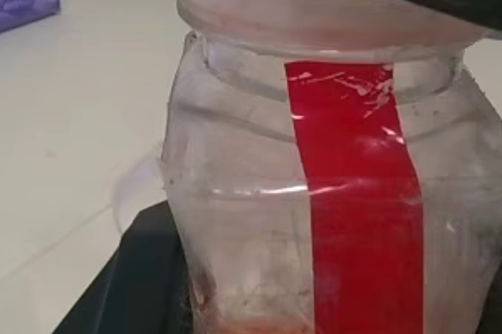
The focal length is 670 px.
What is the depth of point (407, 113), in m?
0.065
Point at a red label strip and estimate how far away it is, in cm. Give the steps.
Position in the image: (363, 182)
Endpoints: (314, 308), (423, 303)
Size in pixels = √((423 - 314)² + (308 - 303)²) = 109 px
Physical size ≈ 1.1 cm
Distance = focal length · physical size / size in pixels = 670 · 1.1 / 109 = 6.8 cm
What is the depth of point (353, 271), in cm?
6.4
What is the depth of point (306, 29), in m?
0.062
